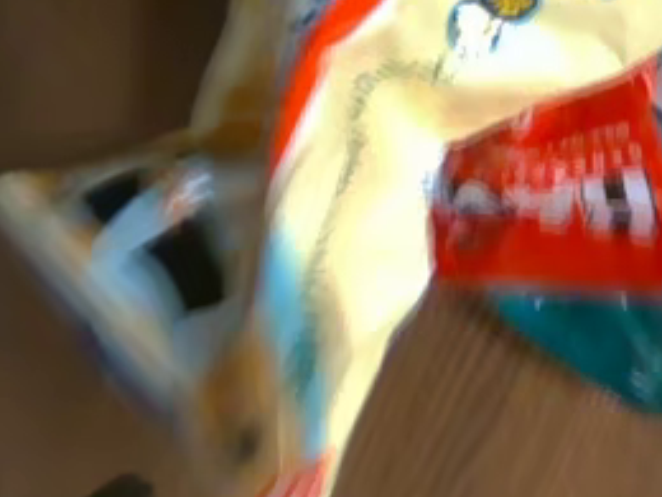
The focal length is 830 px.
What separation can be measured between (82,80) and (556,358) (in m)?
0.20

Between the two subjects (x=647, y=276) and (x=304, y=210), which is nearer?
(x=304, y=210)

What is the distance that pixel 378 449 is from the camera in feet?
0.95

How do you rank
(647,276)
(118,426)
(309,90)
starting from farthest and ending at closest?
1. (118,426)
2. (647,276)
3. (309,90)

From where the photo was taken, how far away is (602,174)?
18.3cm

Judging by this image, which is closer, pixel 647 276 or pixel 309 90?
pixel 309 90

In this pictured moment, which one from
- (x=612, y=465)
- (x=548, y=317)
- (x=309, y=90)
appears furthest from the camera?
(x=612, y=465)

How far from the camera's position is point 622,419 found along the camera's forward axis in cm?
26.2

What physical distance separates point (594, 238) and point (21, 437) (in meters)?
0.25

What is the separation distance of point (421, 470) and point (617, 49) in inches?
7.02

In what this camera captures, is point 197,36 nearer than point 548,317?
No

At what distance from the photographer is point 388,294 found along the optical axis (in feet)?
0.51

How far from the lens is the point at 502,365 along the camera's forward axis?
0.895ft

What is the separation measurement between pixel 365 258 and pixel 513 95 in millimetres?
42

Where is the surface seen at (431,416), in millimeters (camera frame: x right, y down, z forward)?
(35, 57, 283)

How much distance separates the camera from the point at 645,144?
18.4cm

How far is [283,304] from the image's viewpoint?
0.15 meters

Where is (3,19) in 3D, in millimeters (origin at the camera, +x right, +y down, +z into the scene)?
(-123, -87, 322)

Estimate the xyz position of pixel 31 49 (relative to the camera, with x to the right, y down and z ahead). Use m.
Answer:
(-0.111, -0.075, 0.319)

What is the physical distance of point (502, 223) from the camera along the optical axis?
190 mm

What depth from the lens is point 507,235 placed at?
190mm

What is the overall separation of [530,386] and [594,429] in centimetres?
2.5
